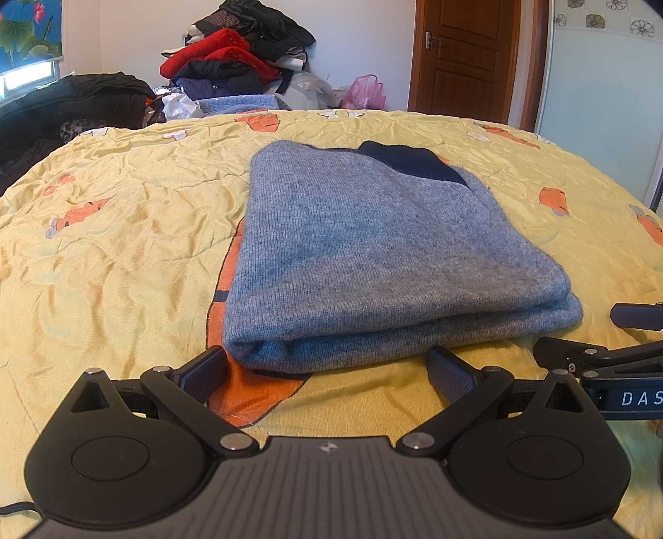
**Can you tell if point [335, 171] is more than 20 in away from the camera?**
no

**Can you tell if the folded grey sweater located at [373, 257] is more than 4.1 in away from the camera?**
yes

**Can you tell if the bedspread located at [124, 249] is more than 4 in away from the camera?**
yes

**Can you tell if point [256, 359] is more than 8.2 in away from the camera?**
no

